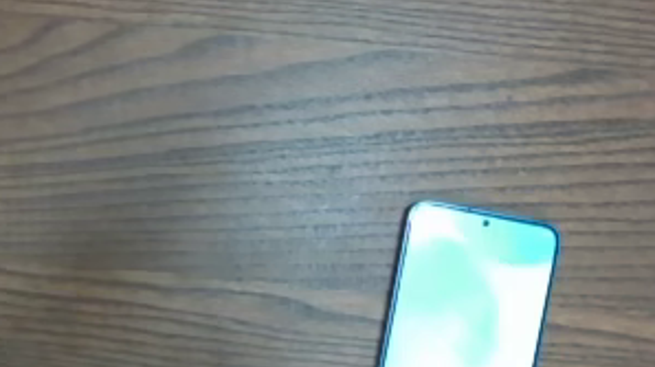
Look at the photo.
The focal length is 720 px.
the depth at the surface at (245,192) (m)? Estimated at 0.349m.
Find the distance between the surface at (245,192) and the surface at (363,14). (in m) About 0.105m, straight-line.
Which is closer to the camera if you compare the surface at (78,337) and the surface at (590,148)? The surface at (78,337) is nearer the lens.
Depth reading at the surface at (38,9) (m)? Close to 0.339m.
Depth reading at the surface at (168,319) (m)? It's about 0.337m away.
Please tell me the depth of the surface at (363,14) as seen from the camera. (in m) It's about 0.367m away.
